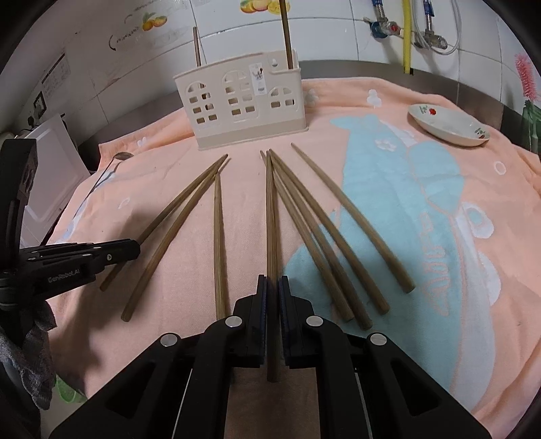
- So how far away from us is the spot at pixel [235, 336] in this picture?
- It's about 2.7 in away.
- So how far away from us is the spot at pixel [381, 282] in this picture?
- It's about 4.8 in away.
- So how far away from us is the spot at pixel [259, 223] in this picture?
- It's about 7.1 in away.
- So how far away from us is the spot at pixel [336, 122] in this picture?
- It's about 13.0 in away.
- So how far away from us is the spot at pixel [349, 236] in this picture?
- It's about 6.1 in away.
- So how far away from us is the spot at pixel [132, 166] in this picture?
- It's about 14.1 in away.
